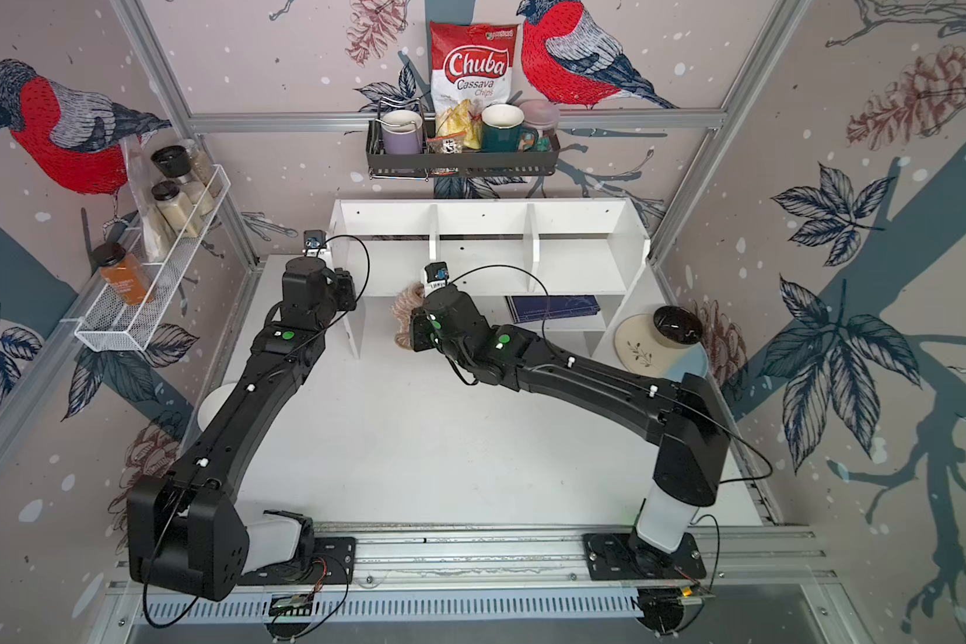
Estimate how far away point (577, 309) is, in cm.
92.5
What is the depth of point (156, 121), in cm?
87.2
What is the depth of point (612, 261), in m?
0.880
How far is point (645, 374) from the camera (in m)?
0.980
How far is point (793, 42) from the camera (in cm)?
80.7
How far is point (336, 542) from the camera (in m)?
0.757
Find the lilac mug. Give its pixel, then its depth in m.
(402, 129), 0.816 m
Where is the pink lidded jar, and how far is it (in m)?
(542, 116), 0.857 m
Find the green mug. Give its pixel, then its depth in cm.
(503, 129), 81.7 cm
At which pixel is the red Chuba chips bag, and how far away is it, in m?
(476, 66), 0.802 m
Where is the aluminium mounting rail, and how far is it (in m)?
(528, 557), 0.761 m
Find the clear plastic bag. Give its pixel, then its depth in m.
(154, 245), 0.714 m
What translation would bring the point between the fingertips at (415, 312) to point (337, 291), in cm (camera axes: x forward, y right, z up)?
-9.0, -12.7, 4.0
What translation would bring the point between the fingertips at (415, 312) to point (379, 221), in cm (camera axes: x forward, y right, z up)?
5.8, -7.5, 18.3
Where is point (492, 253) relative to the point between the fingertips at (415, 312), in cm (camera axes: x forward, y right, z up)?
8.8, 16.0, 12.1
